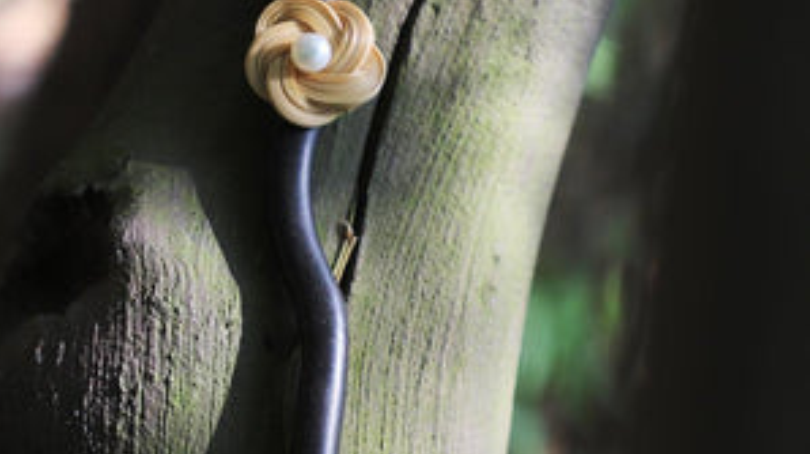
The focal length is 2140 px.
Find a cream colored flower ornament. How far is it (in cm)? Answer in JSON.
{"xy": [313, 58], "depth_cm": 31.5}
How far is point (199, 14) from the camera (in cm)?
34.1
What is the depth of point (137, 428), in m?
0.313
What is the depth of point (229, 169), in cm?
32.5
